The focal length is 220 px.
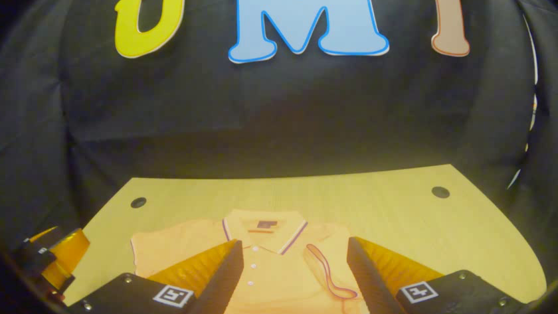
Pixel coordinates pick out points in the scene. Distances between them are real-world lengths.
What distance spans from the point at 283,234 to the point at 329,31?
47.8cm

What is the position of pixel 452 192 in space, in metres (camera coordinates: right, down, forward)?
(0.456, 0.109, 0.419)

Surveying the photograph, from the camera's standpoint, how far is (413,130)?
0.482 m

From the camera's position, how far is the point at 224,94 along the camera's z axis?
1.526ft

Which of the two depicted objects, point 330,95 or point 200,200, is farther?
point 200,200

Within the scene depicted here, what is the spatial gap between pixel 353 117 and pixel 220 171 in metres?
0.391

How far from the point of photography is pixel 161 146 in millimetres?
547

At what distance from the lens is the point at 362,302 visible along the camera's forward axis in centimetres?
23.0

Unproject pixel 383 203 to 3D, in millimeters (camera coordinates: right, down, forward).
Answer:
(242, 124, 442)

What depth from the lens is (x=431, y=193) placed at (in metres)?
0.436

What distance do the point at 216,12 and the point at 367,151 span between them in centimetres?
55.0

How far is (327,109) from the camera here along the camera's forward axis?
1.532ft

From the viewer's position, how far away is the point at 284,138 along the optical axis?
0.518 metres

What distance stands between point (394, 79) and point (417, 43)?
126mm

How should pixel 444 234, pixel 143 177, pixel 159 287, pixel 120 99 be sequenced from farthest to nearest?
1. pixel 143 177
2. pixel 120 99
3. pixel 444 234
4. pixel 159 287

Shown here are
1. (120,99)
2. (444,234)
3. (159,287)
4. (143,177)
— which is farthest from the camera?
(143,177)

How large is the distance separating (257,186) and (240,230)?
0.175 metres

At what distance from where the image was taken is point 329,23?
35.3 centimetres

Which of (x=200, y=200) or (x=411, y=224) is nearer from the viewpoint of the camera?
(x=411, y=224)

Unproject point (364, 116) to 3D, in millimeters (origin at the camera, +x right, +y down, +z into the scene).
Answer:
(202, -110, 470)

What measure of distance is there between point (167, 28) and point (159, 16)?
0.057m

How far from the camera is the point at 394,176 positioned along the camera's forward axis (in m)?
0.529

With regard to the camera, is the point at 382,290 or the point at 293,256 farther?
the point at 293,256
